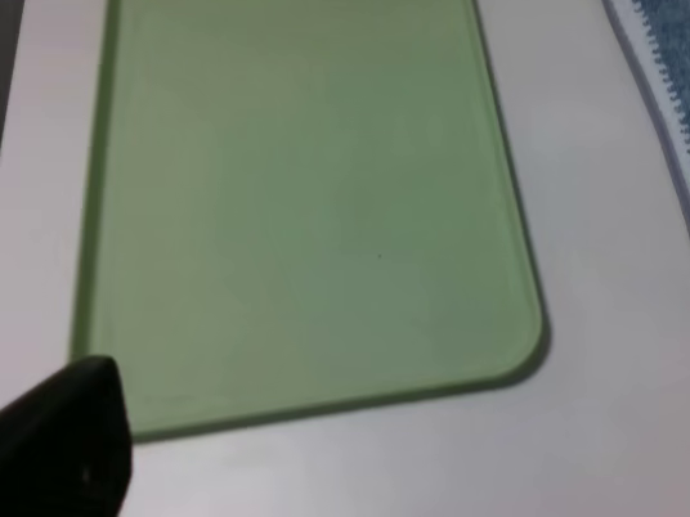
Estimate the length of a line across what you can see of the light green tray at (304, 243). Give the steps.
True span ≈ 25.2 cm
Edge pixels: (86, 204), (502, 137)
Apparent span = √((502 - 86)² + (204 - 137)²) = 421 px
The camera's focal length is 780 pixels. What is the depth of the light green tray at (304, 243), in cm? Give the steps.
Distance = focal length × true span / apparent span = 780 × 25.2 / 421 = 46.7 cm
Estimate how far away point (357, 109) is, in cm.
49.6
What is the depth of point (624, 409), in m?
0.39
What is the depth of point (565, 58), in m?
0.51
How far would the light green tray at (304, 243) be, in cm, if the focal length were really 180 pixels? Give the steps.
Distance = focal length × true span / apparent span = 180 × 25.2 / 421 = 10.8 cm
